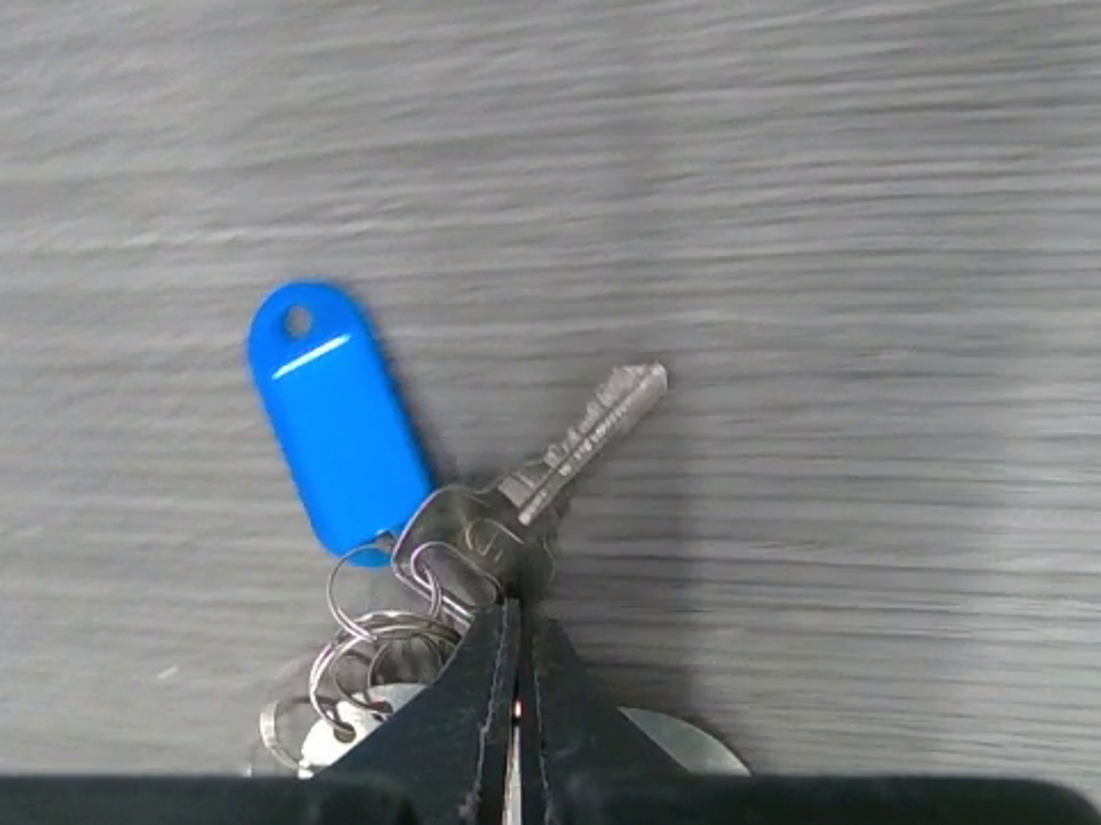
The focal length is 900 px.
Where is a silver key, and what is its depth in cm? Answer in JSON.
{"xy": [476, 542], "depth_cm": 14.7}
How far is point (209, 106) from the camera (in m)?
0.145
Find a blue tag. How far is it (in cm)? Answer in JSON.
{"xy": [339, 421], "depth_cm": 14.6}
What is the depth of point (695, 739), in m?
0.146
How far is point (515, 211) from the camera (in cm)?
13.7
